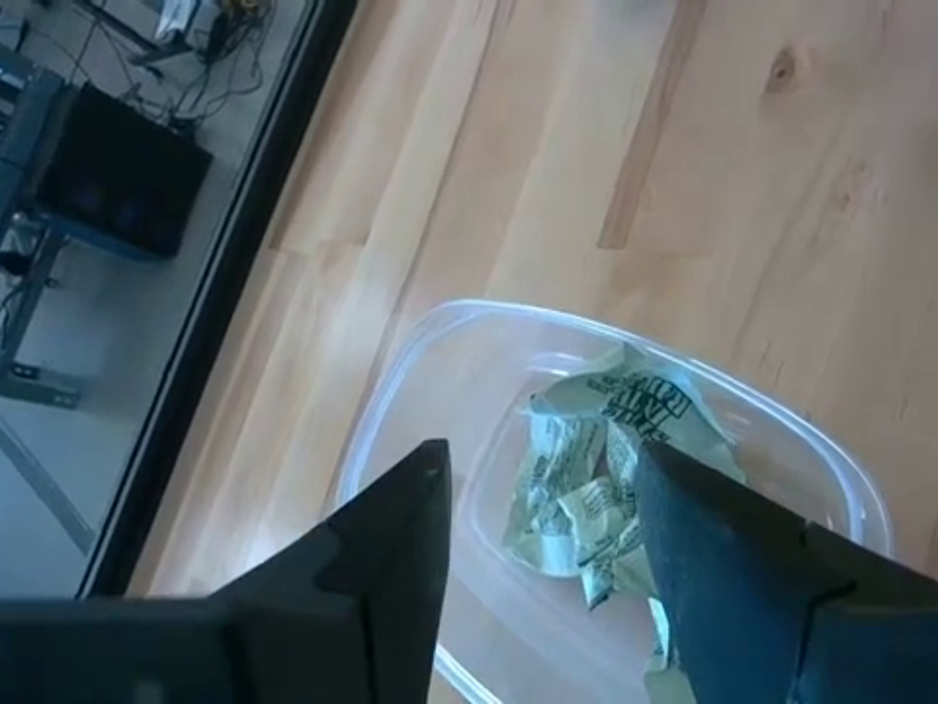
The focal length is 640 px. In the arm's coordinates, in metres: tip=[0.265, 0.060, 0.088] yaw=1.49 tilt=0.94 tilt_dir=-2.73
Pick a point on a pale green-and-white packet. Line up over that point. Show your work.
Pale green-and-white packet: pixel (593, 517)
Spot straight below the gripper: (696, 540)
Offset right in the image ~ -0.026 m
Offset up in the image ~ 0.007 m
Image right, in the arm's axes = (cos(yaw), sin(yaw)) = (cos(1.49), sin(1.49)) = (0.081, 0.997)
Image up, in the arm's axes = (-sin(yaw), cos(yaw)) = (-0.997, 0.081)
Move = offset right * image right + offset up * image up = -0.026 * (0.081, 0.997) + 0.007 * (-0.997, 0.081) = (-0.009, -0.025) m
Target = tip + move = (0.265, 0.060) + (-0.009, -0.025) = (0.256, 0.035) m
Distance to move = sqrt((-0.009)**2 + (-0.025)**2) = 0.027 m
Lined up before the move (within 0.02 m)? 0.027 >= 0.02, so no
